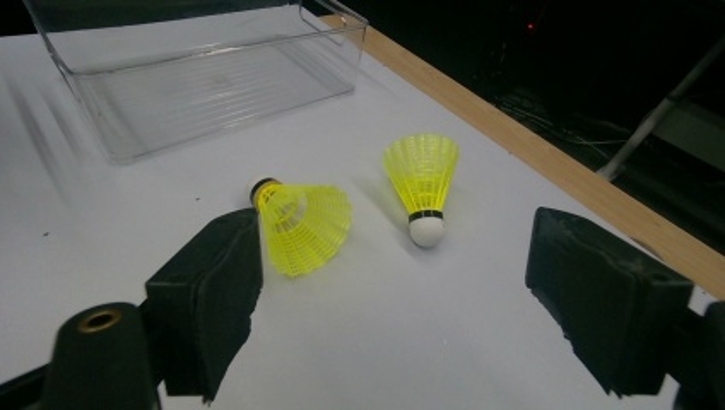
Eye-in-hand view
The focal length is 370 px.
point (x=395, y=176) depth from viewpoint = 30 cm
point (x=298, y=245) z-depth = 27 cm
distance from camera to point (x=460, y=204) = 33 cm
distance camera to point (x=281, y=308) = 24 cm
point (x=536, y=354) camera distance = 24 cm
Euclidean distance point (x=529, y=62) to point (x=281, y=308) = 193 cm
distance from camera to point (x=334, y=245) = 27 cm
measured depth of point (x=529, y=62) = 179 cm
